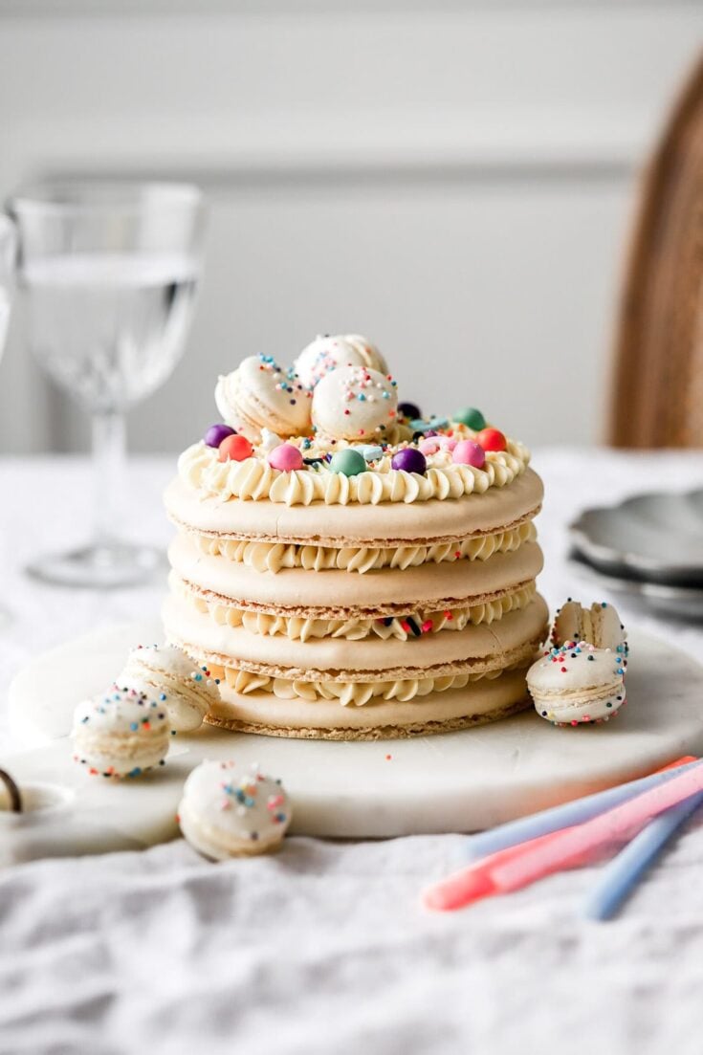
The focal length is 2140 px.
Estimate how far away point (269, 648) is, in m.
0.78
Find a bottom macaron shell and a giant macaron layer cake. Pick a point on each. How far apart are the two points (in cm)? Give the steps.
Bottom macaron shell: pixel (374, 715), depth ≈ 77.9 cm
Giant macaron layer cake: pixel (354, 557), depth ≈ 77.6 cm
Difference in the image plane ≈ 5.8 cm
Depth difference = 77.9 − 77.6 = 0.3 cm
Straight-line distance = √(difference in the image plane² + depth difference²) = √(5.8² + 0.3²) = 5.8 cm
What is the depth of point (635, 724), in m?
0.79
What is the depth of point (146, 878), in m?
0.68
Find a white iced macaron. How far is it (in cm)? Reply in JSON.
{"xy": [232, 810], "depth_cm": 69.7}
